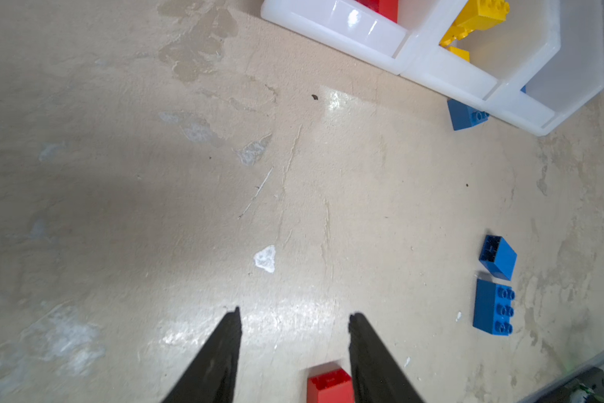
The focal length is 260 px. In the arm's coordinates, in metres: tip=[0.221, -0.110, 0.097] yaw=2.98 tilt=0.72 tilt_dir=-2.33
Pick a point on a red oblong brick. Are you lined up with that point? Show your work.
Red oblong brick: at (330, 391)
Spot straight below the gripper: (237, 278)
Gap right in the picture ≈ 0.063 m
Gap up in the picture ≈ -0.075 m
Picture right, in the arm's axes = (cos(yaw), sin(yaw)) = (cos(2.98), sin(2.98)) = (-0.987, 0.161)
Picture up, in the arm's axes = (-sin(yaw), cos(yaw)) = (-0.161, -0.987)
Move = gap right × picture right + gap up × picture up = 0.063 × (-0.987, 0.161) + (-0.075) × (-0.161, -0.987) = (-0.050, 0.084) m
Target = tip + move = (0.221, -0.110) + (-0.050, 0.084) = (0.171, -0.026) m
Length of the move = √((-0.050)² + 0.084²) = 0.098 m
Lined up (within 0.02 m)? 0.098 ≥ 0.02, so no
